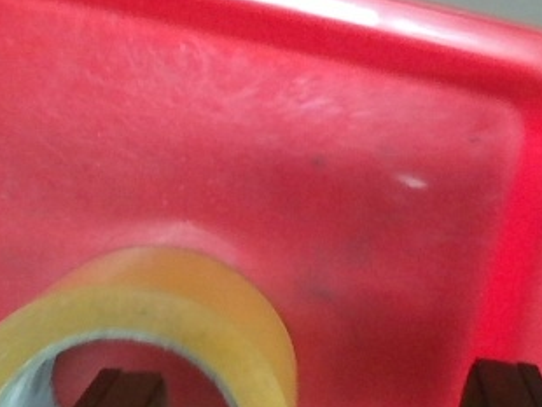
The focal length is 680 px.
The camera is separated from the point at x=406, y=145 by 247 mm.
The depth of the point at x=488, y=324 is 251 mm.
distance from the point at x=485, y=147 to the point at x=488, y=324 is roughly 67 mm
The point at x=485, y=147 is at a depth of 245 mm.
The range from the camera to the point at x=259, y=65 is 247 mm.
A straight line from the point at x=359, y=376 to the point at x=259, y=65 would be 125 mm long.
